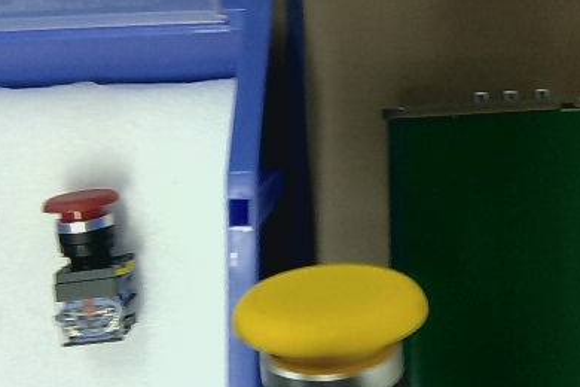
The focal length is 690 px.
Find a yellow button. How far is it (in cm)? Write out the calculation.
Position in the image: (329, 317)
Edges: (238, 334), (424, 297)
Apparent span = sqrt((424 - 238)**2 + (334 - 297)**2) = 190 px
Physical span ~ 4.1 cm
Depth = focal length * physical span / apparent span = 690 * 4.1 / 190 = 14.9 cm
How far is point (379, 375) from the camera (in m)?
0.139
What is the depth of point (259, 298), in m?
0.152
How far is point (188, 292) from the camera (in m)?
0.383
